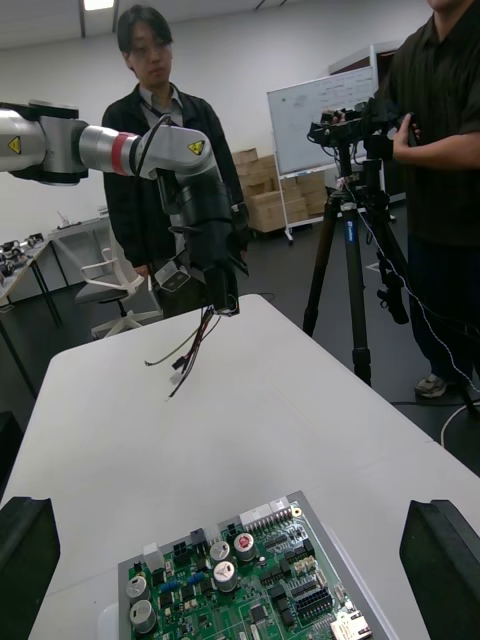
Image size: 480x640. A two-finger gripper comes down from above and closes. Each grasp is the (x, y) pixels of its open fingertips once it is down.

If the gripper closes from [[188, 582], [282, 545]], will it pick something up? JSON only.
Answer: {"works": true}

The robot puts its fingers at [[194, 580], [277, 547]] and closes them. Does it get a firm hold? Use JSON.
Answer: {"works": true}

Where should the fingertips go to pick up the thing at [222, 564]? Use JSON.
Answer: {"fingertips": [[201, 580], [270, 549]]}

